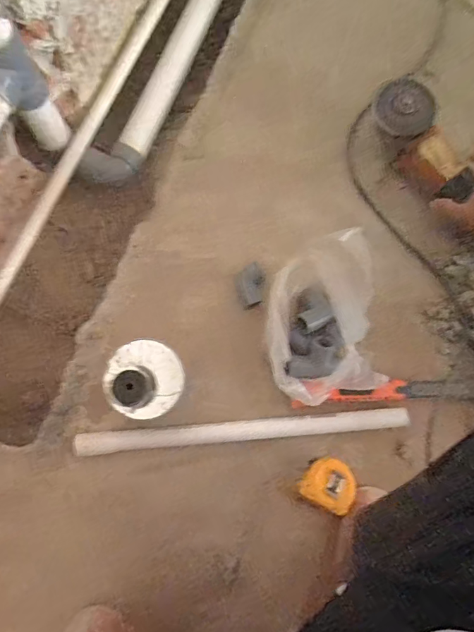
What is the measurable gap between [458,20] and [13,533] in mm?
1026

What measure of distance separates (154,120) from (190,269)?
27.9cm

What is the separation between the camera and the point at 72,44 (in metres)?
0.61

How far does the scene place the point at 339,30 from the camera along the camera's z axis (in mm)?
716

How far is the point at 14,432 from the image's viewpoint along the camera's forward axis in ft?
2.23

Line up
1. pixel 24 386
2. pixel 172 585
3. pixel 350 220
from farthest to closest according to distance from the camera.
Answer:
pixel 24 386 → pixel 350 220 → pixel 172 585

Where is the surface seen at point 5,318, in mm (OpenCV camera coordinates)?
(-373, 4, 684)

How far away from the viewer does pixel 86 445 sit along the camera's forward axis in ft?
1.88

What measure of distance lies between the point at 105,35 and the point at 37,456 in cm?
66.0

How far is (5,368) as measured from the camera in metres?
0.69

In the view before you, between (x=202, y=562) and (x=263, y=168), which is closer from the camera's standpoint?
(x=202, y=562)

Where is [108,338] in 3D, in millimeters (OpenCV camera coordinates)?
(-190, 33, 630)

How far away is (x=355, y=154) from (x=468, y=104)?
0.670ft

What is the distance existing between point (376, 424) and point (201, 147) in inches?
19.60

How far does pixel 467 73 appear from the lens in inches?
27.16

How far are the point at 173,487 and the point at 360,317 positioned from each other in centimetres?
34.4

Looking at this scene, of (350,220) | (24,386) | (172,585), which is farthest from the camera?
(24,386)

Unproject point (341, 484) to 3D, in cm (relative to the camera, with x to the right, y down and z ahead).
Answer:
(13.8, 22.1, 55.9)

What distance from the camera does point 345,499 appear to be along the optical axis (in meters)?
0.56

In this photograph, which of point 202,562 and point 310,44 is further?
point 310,44

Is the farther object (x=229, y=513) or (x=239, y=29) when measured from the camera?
(x=239, y=29)

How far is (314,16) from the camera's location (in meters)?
0.72

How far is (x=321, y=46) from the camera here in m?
0.71
